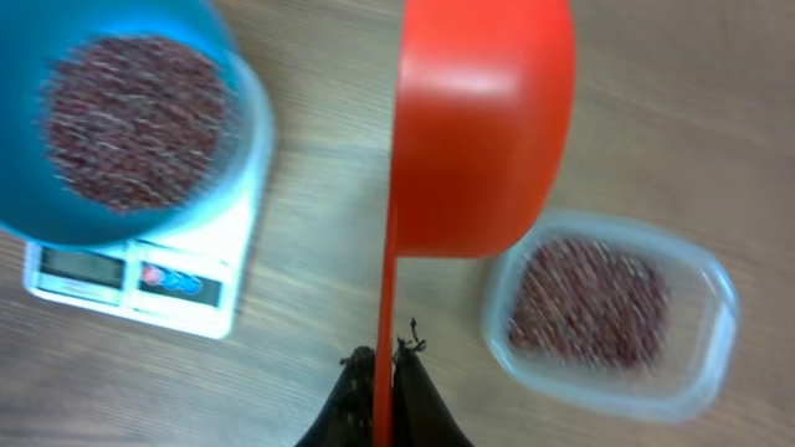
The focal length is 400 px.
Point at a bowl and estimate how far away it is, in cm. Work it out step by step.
Location: (666, 391)
Edges: (586, 408), (633, 221)
Span in the image = √((633 − 586)² + (408 − 221)²) = 193 px
Physical span ≈ 16.2 cm
Distance from the camera = focal length × physical span / span in the image = 400 × 16.2 / 193 = 33.6 cm
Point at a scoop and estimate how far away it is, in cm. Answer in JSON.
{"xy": [485, 94], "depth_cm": 8.9}
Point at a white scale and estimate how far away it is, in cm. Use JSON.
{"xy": [162, 279], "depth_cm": 30.1}
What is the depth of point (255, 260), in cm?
32.1
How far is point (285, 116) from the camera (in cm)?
31.9
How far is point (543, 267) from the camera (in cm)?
29.4
